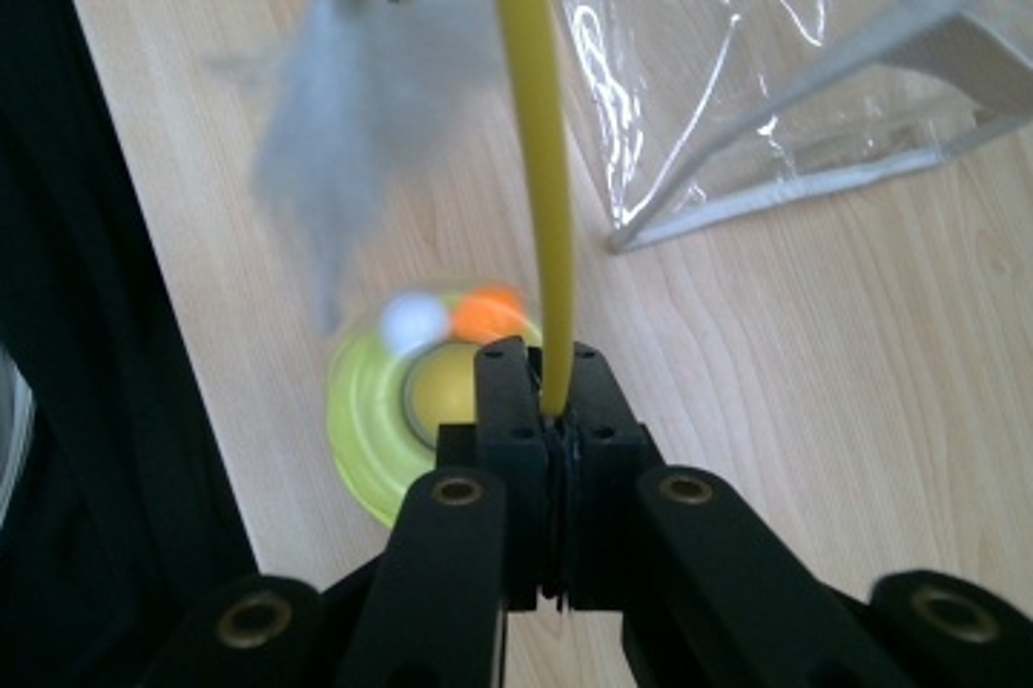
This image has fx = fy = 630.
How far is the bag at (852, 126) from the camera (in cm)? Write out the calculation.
Physical span ≈ 22.4 cm
Opposite edges: (581, 126), (1014, 126)
Apparent span = 1014 − 581 = 433 px
Depth = focal length × physical span / apparent span = 630 × 22.4 / 433 = 32.6 cm
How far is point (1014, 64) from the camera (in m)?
0.153
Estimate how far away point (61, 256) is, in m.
0.332
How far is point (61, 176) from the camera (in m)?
0.342
